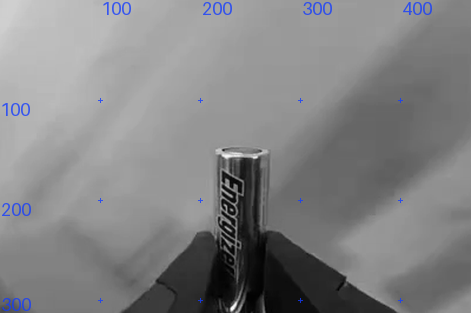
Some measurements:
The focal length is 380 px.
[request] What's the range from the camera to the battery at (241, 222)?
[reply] Approximately 90 mm.
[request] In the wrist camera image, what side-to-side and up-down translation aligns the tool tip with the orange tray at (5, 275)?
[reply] Left 90 mm / down 29 mm.
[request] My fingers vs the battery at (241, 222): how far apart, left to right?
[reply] Left 2 mm.
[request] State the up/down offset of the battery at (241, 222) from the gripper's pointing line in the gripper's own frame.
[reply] Up 16 mm.
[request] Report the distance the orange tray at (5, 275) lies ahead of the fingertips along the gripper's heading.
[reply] Approximately 31 mm.
